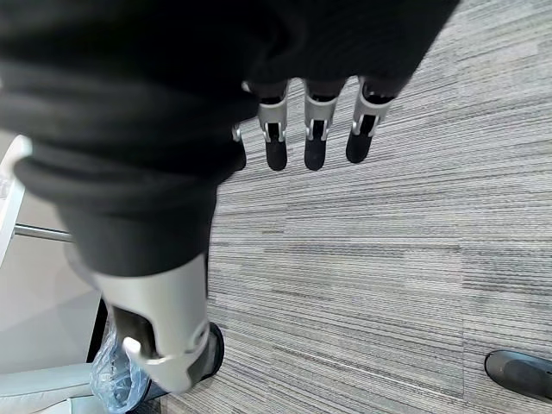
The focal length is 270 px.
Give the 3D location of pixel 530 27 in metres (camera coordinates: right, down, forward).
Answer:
(0.548, -0.394, 0.537)

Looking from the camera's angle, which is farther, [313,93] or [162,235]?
[313,93]

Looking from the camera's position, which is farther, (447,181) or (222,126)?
(447,181)

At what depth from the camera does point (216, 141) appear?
6.3 cm

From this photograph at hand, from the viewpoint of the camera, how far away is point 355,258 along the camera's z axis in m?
0.667

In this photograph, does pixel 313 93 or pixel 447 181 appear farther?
pixel 447 181

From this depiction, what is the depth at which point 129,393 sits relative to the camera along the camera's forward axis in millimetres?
707

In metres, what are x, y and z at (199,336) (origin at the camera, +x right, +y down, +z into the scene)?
(-0.021, 0.039, 0.091)

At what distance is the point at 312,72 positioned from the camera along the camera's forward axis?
7.2 cm

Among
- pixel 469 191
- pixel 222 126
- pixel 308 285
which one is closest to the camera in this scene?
pixel 222 126

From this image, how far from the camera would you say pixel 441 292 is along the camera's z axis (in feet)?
1.807

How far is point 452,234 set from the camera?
22.00 inches

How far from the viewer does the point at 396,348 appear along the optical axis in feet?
1.892

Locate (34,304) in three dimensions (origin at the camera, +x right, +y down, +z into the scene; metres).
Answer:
(-0.999, 0.374, 1.170)

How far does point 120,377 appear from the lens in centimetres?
75.1

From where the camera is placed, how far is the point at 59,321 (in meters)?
1.242

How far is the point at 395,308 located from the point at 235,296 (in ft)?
1.555

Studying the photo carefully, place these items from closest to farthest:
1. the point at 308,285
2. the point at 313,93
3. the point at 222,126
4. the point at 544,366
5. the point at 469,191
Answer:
the point at 222,126 → the point at 313,93 → the point at 544,366 → the point at 469,191 → the point at 308,285

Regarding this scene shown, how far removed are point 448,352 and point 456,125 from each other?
0.469m

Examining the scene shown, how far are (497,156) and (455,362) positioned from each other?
41.0 centimetres

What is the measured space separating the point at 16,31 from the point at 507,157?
0.712m

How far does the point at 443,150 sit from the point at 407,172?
8.2 centimetres
